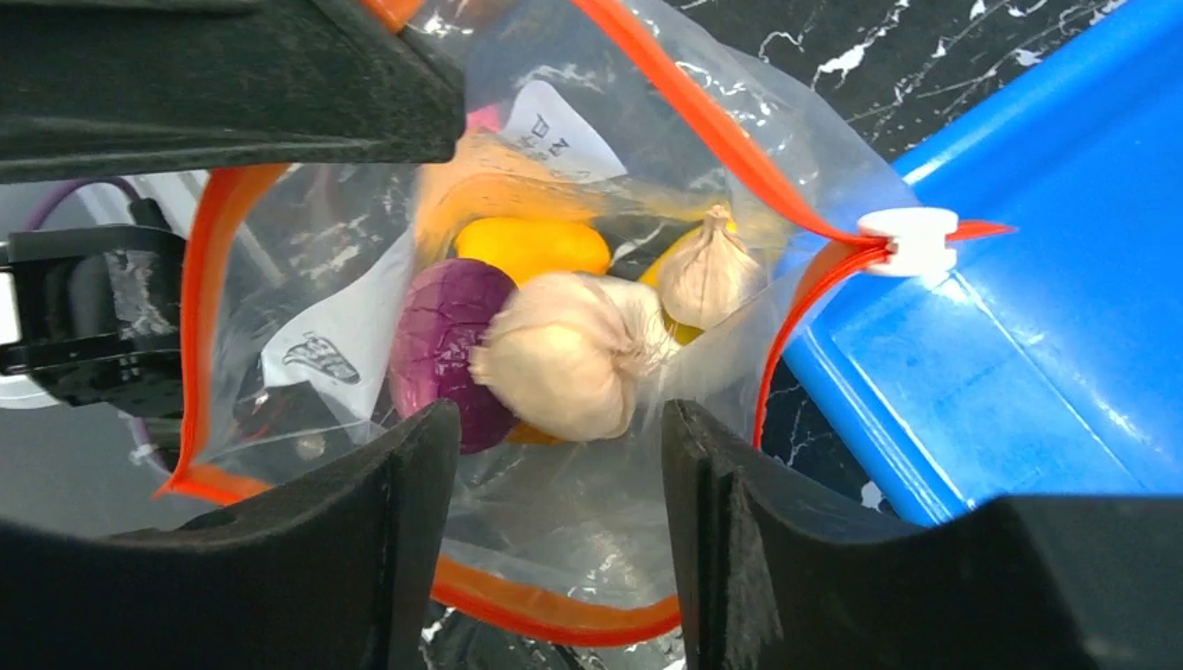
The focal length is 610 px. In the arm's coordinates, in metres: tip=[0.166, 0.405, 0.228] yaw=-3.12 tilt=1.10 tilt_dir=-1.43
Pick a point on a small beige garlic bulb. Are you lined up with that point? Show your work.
Small beige garlic bulb: at (712, 275)
Spot straight below the gripper: (649, 443)
Gap right in the image: about 0.039 m
Gap up in the image: about 0.064 m
Image right, in the arm's axes = (cos(yaw), sin(yaw)) = (cos(-3.12), sin(-3.12)) = (-1.000, -0.022)
Image up, in the arm's axes = (-sin(yaw), cos(yaw)) = (0.022, -1.000)
Move = gap right * image right + gap up * image up = 0.039 * (-1.000, -0.022) + 0.064 * (0.022, -1.000) = (-0.038, -0.065) m
New position = tip + move = (0.166, 0.405) + (-0.038, -0.065) = (0.128, 0.340) m
Length of the move = sqrt((-0.038)^2 + (-0.065)^2) = 0.075 m
Lined up (within 0.02 m)? 0.075 >= 0.02, so no
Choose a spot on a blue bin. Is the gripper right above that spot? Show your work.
Blue bin: at (992, 380)
Spot straight below the gripper: (649, 443)
Gap right in the image: about 0.184 m
Gap up in the image: about 0.030 m
Image right, in the arm's axes = (cos(yaw), sin(yaw)) = (cos(-3.12), sin(-3.12)) = (-1.000, -0.022)
Image up, in the arm's axes = (-sin(yaw), cos(yaw)) = (0.022, -1.000)
Move = gap right * image right + gap up * image up = 0.184 * (-1.000, -0.022) + 0.030 * (0.022, -1.000) = (-0.183, -0.034) m
New position = tip + move = (0.166, 0.405) + (-0.183, -0.034) = (-0.017, 0.371) m
Length of the move = sqrt((-0.183)^2 + (-0.034)^2) = 0.186 m
Lined up (within 0.02 m)? 0.186 >= 0.02, so no
